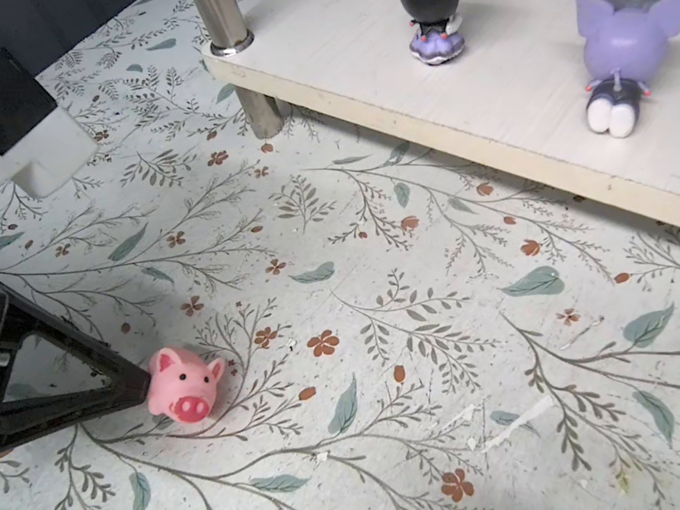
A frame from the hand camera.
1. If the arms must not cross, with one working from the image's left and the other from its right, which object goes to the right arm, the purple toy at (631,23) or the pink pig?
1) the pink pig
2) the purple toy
2
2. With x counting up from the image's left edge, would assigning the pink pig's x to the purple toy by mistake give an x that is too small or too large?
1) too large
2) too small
2
